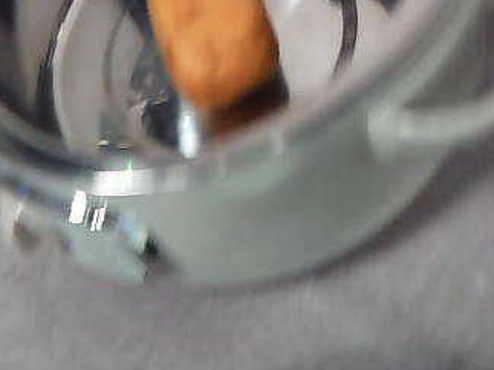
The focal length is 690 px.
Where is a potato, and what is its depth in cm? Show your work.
Position in the image: (210, 20)
Edges: (157, 39), (262, 6)
Size in pixels = √((262 - 157)² + (39 - 6)²) = 110 px
Real size ≈ 4.9 cm
Distance = focal length × real size / size in pixels = 690 × 4.9 / 110 = 30.7 cm
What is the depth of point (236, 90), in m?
0.307
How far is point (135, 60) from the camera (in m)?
0.369
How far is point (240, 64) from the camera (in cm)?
30.0
